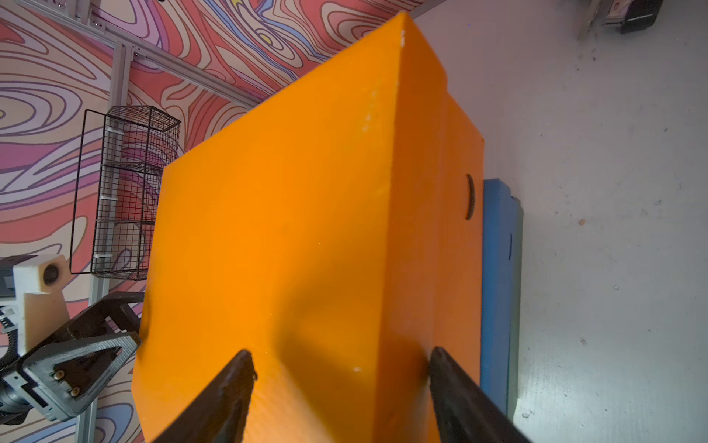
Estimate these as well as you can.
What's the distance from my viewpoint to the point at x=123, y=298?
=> It's about 31.2 cm away.
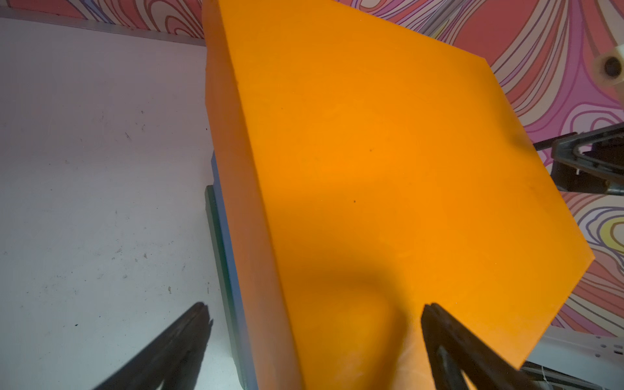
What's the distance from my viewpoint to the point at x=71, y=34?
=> It's about 38.9 cm away.
